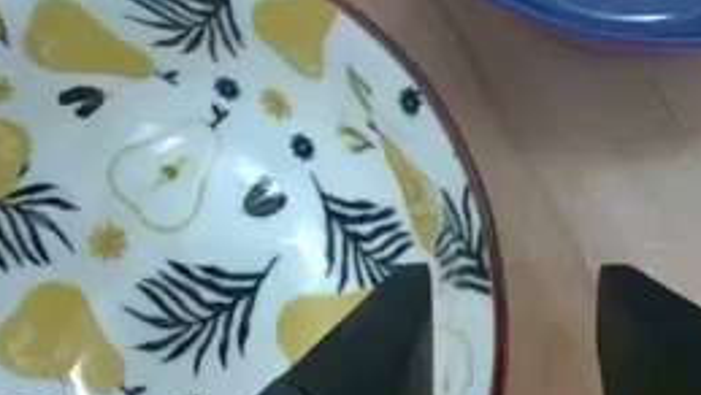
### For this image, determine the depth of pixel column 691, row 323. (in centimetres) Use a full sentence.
Pixel column 691, row 323 lies at roughly 8.4 centimetres from the camera.

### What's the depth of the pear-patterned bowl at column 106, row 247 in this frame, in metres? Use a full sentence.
The pear-patterned bowl at column 106, row 247 lies at roughly 0.179 metres from the camera.

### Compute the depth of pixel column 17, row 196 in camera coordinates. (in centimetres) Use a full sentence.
From where the picture was taken, pixel column 17, row 196 is about 17.3 centimetres away.

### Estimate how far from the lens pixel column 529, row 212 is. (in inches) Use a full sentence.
In camera coordinates, pixel column 529, row 212 has a depth of 6.9 inches.

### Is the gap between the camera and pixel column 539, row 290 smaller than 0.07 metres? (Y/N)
N.

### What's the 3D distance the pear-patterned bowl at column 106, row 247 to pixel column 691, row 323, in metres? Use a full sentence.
A straight line from the pear-patterned bowl at column 106, row 247 to pixel column 691, row 323 would be 0.125 metres long.

